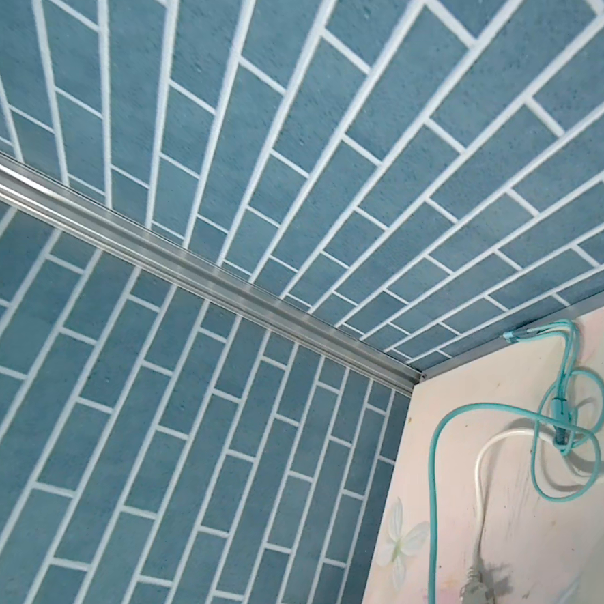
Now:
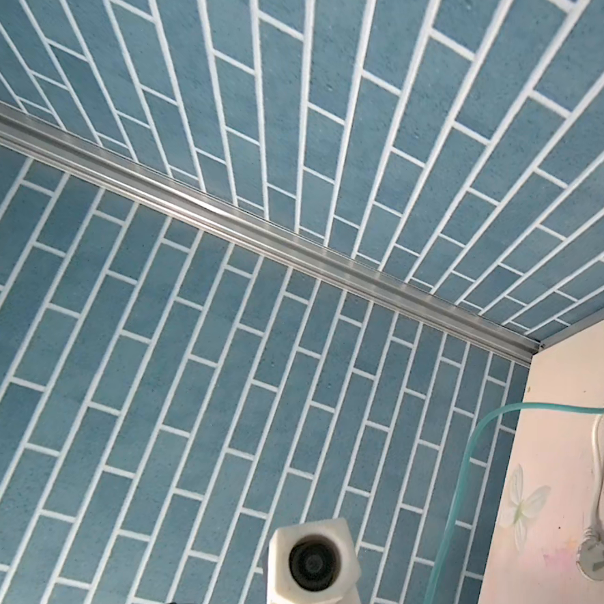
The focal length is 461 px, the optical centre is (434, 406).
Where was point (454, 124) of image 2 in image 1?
[343, 138]
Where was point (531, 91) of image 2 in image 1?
[427, 120]
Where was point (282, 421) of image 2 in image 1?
[117, 449]
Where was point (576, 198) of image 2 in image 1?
[465, 234]
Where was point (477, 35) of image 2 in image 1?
[374, 49]
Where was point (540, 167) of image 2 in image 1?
[431, 198]
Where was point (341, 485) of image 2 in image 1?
[192, 525]
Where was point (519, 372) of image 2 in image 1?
[399, 401]
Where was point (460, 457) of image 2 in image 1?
[335, 490]
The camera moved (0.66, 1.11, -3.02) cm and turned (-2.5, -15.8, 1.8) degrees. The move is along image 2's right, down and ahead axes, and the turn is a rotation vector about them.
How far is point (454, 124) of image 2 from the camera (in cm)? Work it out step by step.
In image 1: (343, 138)
Lens distortion: small, but non-square pixels can throw off triangulation
Depth by eye ~ 39.1 cm
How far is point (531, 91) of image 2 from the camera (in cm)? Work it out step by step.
In image 1: (427, 120)
Lens distortion: small, but non-square pixels can throw off triangulation
Depth by eye ~ 34.4 cm
